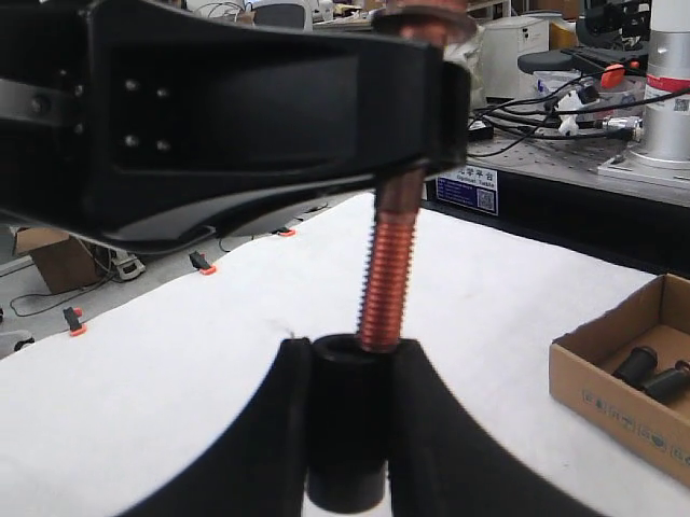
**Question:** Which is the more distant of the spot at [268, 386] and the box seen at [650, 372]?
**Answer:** The box seen at [650, 372]

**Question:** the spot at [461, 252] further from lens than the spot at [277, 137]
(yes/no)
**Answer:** Yes

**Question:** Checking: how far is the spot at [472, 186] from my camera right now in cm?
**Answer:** Approx. 78.2 cm

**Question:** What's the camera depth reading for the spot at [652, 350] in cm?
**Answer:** Approx. 42.5 cm

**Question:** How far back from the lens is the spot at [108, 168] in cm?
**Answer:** Approx. 10.6 cm

